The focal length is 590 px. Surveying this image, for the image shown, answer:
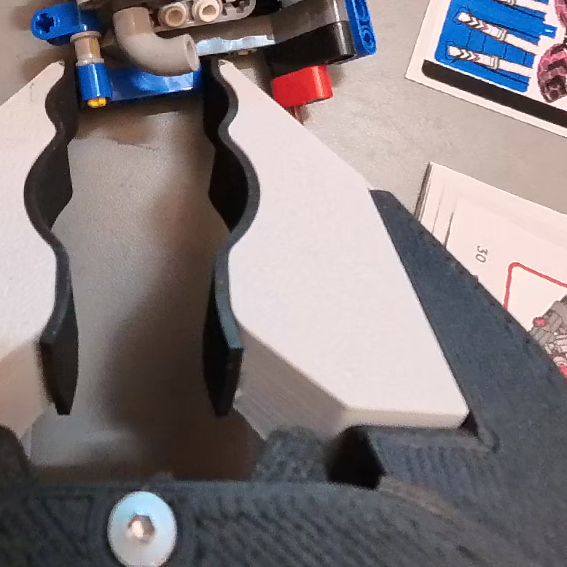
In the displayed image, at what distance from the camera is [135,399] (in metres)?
0.143

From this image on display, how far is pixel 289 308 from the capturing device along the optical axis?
3.13 inches

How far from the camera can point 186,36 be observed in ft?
0.370

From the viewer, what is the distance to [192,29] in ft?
0.412

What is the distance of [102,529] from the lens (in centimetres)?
5.5

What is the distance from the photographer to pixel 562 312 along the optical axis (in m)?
0.159

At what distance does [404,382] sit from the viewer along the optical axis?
0.076 meters

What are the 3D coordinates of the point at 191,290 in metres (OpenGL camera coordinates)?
(-0.023, -0.001, -0.146)

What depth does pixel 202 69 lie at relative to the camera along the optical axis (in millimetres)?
133

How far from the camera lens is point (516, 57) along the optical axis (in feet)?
0.545
